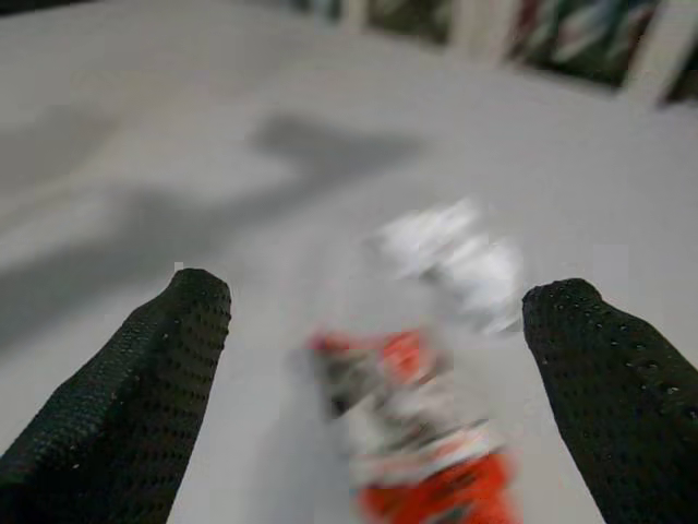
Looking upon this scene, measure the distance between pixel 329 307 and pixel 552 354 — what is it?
0.475 feet

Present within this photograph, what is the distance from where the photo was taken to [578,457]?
78 mm

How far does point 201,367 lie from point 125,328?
1.7 cm

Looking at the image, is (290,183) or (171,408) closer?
(171,408)

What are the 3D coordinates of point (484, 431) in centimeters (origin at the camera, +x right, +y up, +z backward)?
(5.5, -6.7, -17.1)

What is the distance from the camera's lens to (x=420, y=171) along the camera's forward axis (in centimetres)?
31.8

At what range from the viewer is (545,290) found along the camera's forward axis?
3.63 inches

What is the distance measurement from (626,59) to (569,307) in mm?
1018

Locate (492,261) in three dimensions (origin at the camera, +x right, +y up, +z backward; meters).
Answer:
(0.082, -0.001, -0.245)

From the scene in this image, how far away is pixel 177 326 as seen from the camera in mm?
73

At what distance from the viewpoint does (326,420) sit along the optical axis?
0.179m

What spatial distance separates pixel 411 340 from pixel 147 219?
0.178 m

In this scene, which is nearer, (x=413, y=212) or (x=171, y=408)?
(x=171, y=408)

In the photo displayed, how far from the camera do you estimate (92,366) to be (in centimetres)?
6.4

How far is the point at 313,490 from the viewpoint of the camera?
0.160 m

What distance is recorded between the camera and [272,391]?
18.9 cm

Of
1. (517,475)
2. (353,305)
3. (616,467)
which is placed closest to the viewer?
(616,467)

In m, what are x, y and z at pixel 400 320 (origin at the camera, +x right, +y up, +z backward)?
(0.028, -0.030, -0.218)

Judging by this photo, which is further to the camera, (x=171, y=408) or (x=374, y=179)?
(x=374, y=179)

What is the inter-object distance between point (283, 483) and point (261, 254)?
12.6cm

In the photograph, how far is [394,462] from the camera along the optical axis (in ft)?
0.532

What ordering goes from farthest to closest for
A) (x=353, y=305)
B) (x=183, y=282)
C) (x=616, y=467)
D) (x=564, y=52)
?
(x=564, y=52) > (x=353, y=305) > (x=183, y=282) > (x=616, y=467)

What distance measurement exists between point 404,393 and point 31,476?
15.1cm
